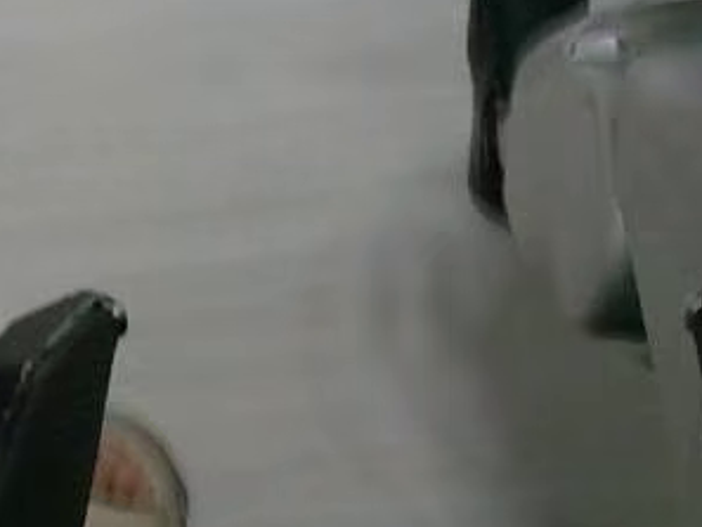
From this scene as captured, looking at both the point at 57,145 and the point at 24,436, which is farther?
the point at 57,145

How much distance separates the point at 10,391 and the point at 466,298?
578 mm

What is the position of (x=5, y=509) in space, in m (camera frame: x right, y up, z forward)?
(-0.028, -0.020, 0.078)

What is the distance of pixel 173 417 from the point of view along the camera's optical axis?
68.3 cm

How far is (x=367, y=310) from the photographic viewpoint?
65.7 centimetres

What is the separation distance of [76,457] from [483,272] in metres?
0.562

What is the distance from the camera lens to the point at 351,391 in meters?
0.673

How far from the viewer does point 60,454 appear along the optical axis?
3.57 inches

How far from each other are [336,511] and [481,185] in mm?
259

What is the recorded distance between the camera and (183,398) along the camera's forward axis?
2.228ft

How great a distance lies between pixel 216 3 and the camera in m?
0.610

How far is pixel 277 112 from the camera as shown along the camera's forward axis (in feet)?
2.050

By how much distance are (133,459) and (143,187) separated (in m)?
0.192

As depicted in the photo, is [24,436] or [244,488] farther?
[244,488]

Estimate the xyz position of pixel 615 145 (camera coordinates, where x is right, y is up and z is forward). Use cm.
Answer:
(6.6, 2.9, 24.0)

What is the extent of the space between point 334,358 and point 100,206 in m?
0.188

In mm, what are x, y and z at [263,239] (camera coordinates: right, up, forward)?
(-59, 16, 647)

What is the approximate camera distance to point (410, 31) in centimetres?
60.8

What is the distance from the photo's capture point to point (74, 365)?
3.73 inches

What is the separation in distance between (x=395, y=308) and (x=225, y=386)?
0.429 feet

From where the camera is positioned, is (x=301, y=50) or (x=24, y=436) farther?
(x=301, y=50)
